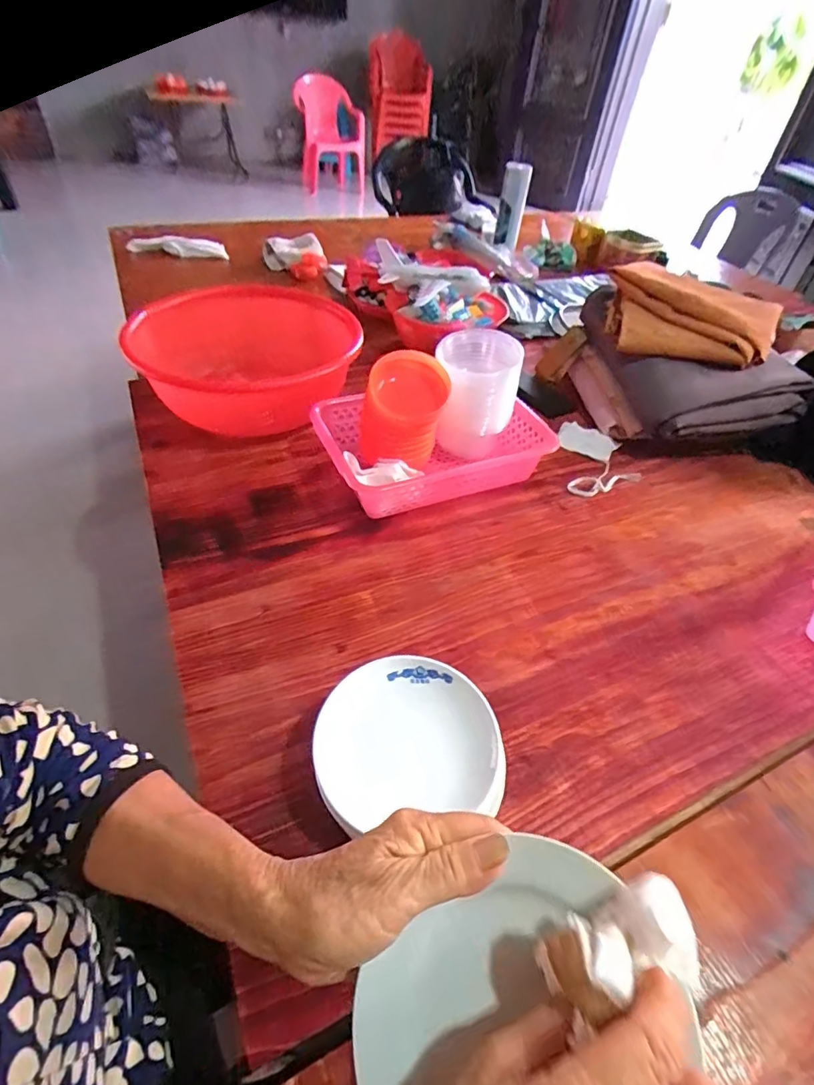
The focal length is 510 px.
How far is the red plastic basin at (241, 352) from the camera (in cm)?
84.9
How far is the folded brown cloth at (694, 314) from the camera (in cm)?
80.7
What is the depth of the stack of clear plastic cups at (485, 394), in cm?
74.4
